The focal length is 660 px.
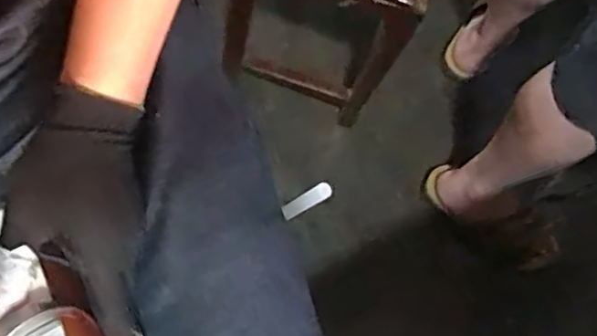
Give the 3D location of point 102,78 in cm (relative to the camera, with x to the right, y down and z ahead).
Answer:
(-11.3, -5.2, 37.5)

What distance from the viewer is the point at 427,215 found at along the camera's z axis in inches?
45.08

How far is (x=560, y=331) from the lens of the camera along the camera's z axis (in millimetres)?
978

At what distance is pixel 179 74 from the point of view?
443 mm

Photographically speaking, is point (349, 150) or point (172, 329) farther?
point (349, 150)

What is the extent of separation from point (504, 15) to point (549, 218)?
33.8 cm

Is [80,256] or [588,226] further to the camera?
[588,226]

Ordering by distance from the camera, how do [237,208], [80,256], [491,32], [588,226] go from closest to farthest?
[80,256] < [237,208] < [588,226] < [491,32]

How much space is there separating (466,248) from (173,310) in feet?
2.602

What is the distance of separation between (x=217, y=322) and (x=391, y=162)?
0.862 meters

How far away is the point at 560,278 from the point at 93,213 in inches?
31.61

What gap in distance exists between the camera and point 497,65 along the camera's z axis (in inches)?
43.49

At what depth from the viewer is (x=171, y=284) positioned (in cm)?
38.8

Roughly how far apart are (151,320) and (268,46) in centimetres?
83.1

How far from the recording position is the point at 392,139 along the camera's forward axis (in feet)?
4.018

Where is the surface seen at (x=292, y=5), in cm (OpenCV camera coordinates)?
(-1.1, -27.9, 113.5)

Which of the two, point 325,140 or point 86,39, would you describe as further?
point 325,140

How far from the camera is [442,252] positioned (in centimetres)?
111.1

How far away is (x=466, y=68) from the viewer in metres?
1.196

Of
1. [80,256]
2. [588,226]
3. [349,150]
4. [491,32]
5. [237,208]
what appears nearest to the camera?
[80,256]

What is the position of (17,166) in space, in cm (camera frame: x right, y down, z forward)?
(-16.1, -0.1, 36.8)

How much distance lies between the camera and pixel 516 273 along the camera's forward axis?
40.85 inches

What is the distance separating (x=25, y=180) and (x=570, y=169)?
2.463 ft
